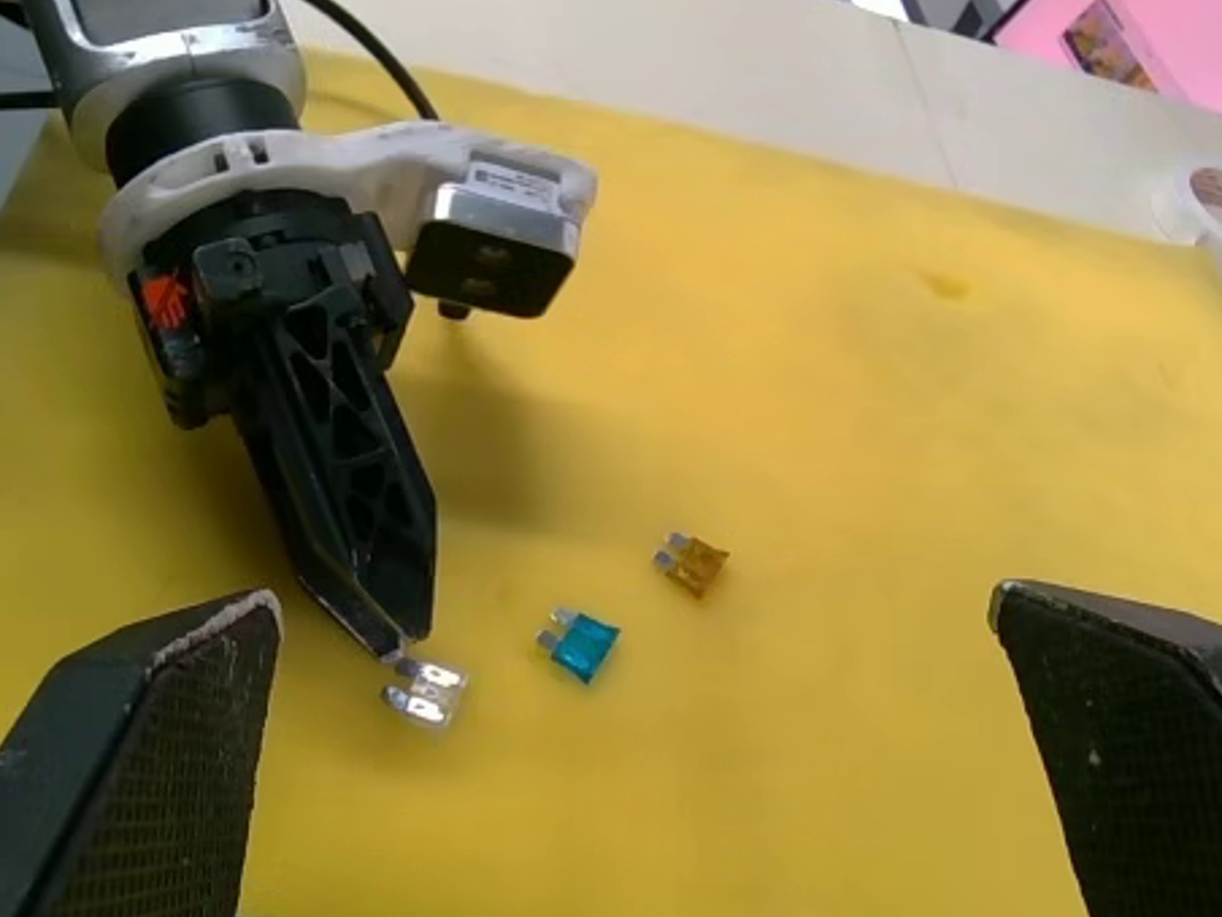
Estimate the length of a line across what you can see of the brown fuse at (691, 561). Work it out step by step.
True size ≈ 1.9 cm
Edges: (662, 541), (715, 578)
Size in pixels = √((715 - 662)² + (578 - 541)²) = 65 px
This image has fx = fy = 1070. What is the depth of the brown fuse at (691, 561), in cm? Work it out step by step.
Depth = focal length × true size / size in pixels = 1070 × 1.9 / 65 = 31.3 cm
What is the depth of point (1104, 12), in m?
1.033
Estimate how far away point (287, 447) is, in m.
0.228
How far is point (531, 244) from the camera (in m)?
0.254
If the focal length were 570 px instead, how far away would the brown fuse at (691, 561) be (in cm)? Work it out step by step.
Depth = focal length × true size / size in pixels = 570 × 1.9 / 65 = 16.7 cm
